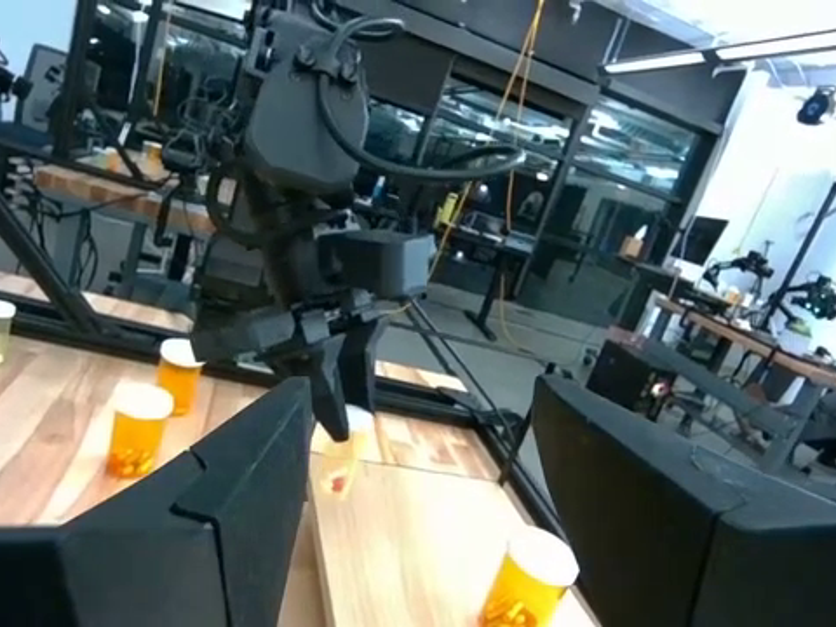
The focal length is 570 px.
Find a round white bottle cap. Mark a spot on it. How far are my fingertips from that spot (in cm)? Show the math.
Where the fingertips would meet: at (437, 405), depth ≈ 10.9 cm
Round white bottle cap: at (143, 401), depth ≈ 46.2 cm
Ahead = object depth - fingertip depth = 46.2 - 10.9 = 35.3 cm
Right of the fingertips ≈ -20.6 cm
Down from the fingertips ≈ 5.7 cm
Straight-line distance = √(ahead² + right² + down²) = √(35.3² + (-20.6)² + 5.7²) = 41.3 cm
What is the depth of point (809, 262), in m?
3.48
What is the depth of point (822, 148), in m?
4.36
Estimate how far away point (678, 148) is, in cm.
484.7
